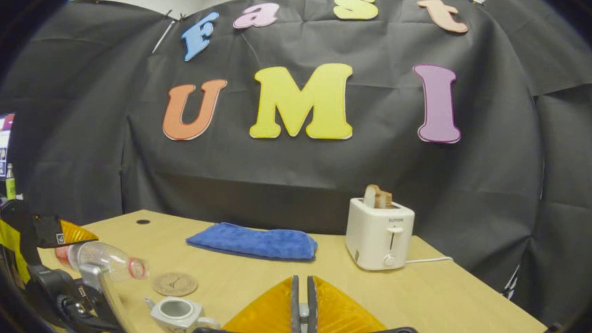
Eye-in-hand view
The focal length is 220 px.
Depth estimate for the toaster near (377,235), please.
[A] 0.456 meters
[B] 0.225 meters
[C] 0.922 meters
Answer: A
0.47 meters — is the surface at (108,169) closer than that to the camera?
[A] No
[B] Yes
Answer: A
